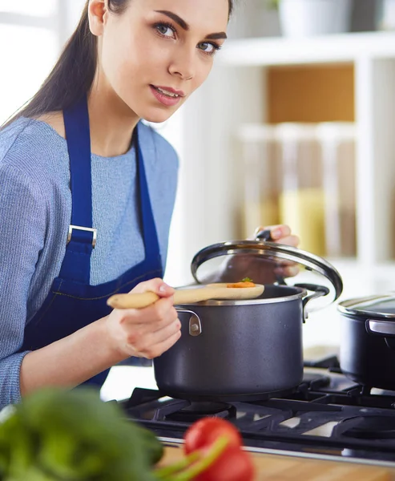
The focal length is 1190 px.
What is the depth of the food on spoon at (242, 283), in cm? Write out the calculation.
Edges: (226, 286), (255, 284)
Physical span across the line of sight: about 3.5 cm
Span in pixels = sqrt((255 - 226)^2 + (286 - 284)^2) = 29 px
Distance from the camera = focal length * physical span / span in pixels = 1190 * 3.5 / 29 = 143.6 cm
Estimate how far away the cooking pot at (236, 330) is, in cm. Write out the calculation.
Edges: (158, 387), (340, 276)
Physical span across the line of sight: about 24.3 cm
Span in pixels = sqrt((340 - 158)^2 + (387 - 276)^2) = 213 px
Distance from the camera = focal length * physical span / span in pixels = 1190 * 24.3 / 213 = 135.8 cm
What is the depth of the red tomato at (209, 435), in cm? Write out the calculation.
Edges: (183, 442), (240, 436)
Physical span across the line of sight: about 4.7 cm
Span in pixels = sqrt((240 - 183)^2 + (442 - 436)^2) = 57 px
Distance from the camera = focal length * physical span / span in pixels = 1190 * 4.7 / 57 = 98.1 cm
